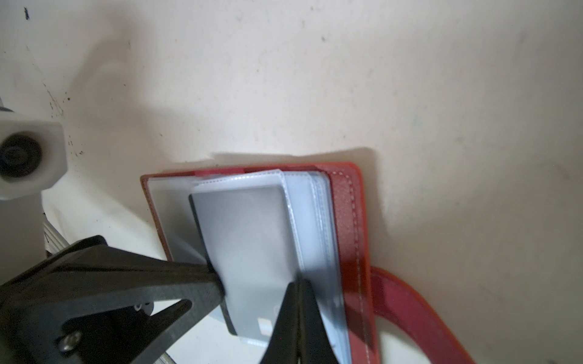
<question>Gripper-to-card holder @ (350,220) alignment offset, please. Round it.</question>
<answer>2 centimetres to the right, 4 centimetres up</answer>
